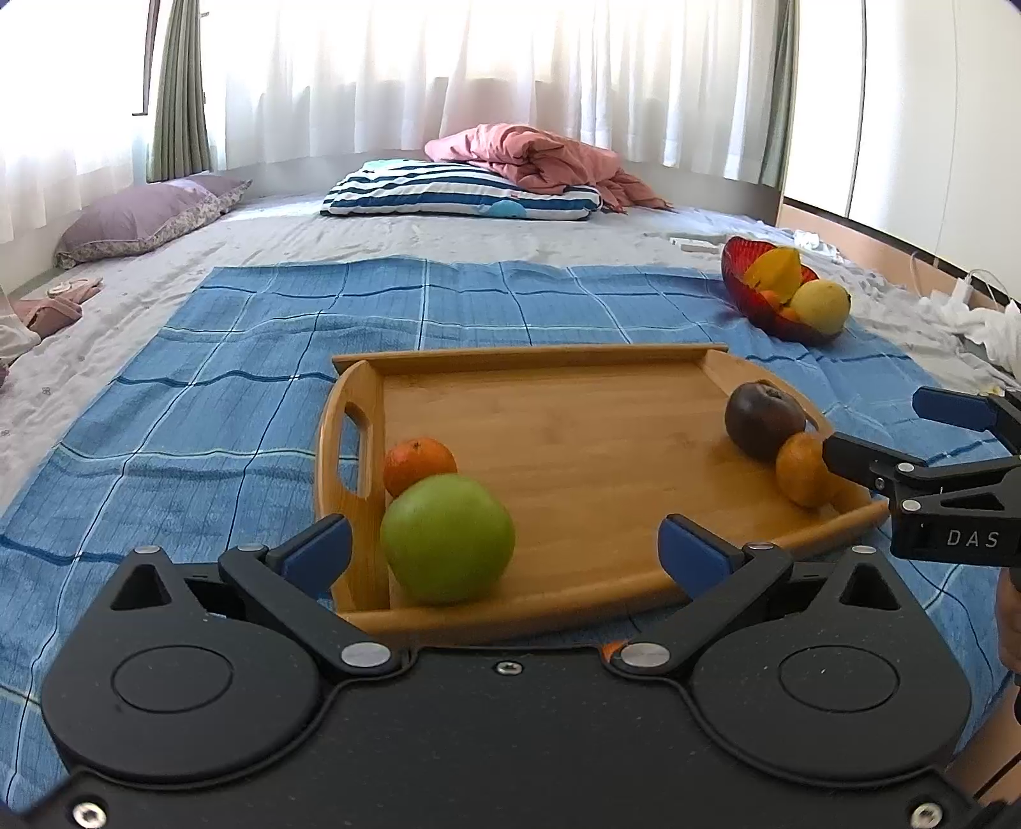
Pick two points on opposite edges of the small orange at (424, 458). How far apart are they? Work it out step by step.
True size: about 3.8 cm
Opposite edges: (383, 476), (448, 449)
Size in the image = sqrt((448 - 383)^2 + (476 - 449)^2) = 70 px
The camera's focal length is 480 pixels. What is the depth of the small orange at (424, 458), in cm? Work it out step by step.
Distance = focal length * true size / size in the image = 480 * 3.8 / 70 = 26.1 cm
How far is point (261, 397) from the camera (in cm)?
35.1
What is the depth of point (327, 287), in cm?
55.4
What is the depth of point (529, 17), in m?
1.254
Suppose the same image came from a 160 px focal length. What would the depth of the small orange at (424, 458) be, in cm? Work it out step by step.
Distance = focal length * true size / size in the image = 160 * 3.8 / 70 = 8.7 cm
